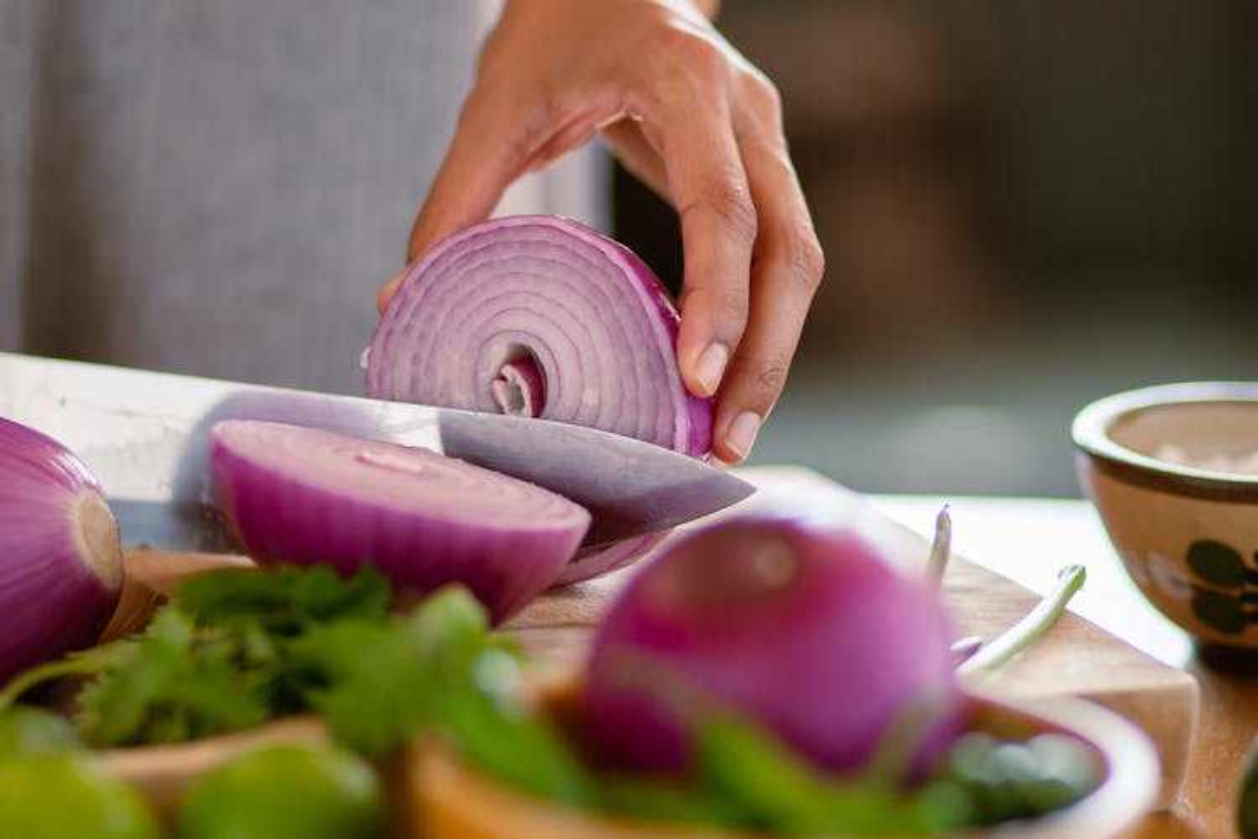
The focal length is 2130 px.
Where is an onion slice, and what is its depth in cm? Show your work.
Position in the image: (391, 510)
Opposite edges: (213, 470), (572, 554)
Size in the image = √((572 - 213)² + (554 - 470)²) = 369 px
Physical size ≈ 8.9 cm
Depth = focal length · physical size / size in the image = 2130 · 8.9 / 369 = 51.4 cm
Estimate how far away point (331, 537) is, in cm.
51.1
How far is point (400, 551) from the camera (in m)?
0.506
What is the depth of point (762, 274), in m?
0.639
